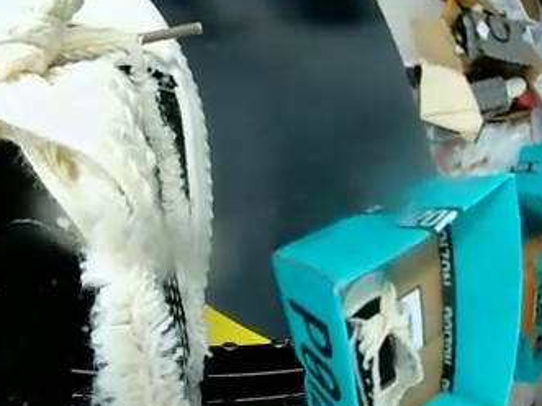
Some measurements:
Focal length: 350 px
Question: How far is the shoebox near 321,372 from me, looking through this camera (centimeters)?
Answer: roughly 34.5 cm

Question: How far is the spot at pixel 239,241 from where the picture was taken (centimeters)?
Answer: roughly 40.1 cm

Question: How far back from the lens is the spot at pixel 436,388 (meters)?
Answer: roughly 0.524 m

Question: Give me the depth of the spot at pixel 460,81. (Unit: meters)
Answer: roughly 1.282 m

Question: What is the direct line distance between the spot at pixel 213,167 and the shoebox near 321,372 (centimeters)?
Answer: roughly 26.1 cm

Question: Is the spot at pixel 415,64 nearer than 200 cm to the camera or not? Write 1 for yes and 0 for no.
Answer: 1

